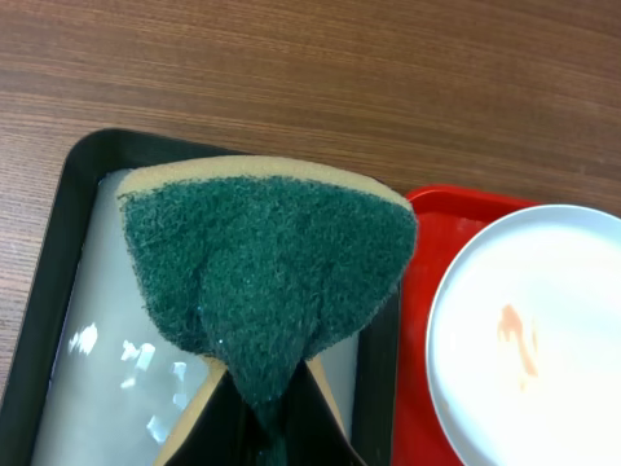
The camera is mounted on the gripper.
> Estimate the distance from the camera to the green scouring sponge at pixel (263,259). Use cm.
7.3
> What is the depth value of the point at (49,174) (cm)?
24.6
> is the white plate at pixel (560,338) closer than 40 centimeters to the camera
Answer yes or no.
Yes.
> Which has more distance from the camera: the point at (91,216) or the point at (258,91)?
point at (258,91)
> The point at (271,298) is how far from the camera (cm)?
7.6
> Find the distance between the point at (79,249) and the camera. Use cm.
23.2
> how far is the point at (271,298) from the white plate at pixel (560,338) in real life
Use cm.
28.0
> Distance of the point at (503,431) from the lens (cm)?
27.3
